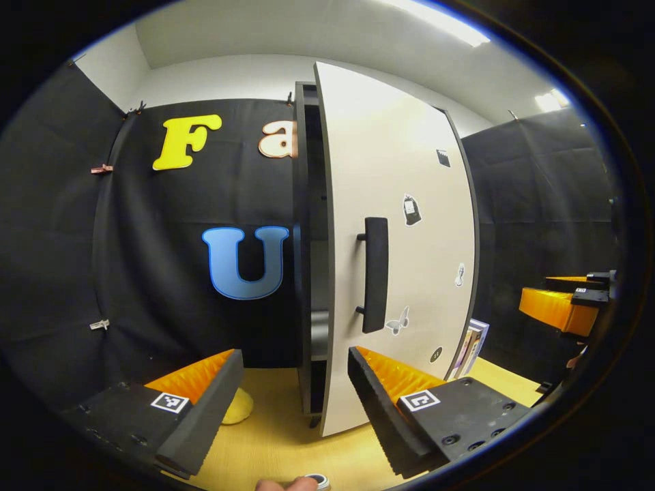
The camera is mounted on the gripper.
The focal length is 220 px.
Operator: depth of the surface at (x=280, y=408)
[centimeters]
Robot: around 46.2 cm
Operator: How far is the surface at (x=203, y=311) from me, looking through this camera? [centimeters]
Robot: around 67.4 cm
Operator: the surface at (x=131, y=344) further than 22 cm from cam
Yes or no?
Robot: yes
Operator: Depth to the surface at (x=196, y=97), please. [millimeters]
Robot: around 692 mm
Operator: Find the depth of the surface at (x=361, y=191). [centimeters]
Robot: around 29.1 cm
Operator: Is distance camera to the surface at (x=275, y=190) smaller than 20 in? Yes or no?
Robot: no
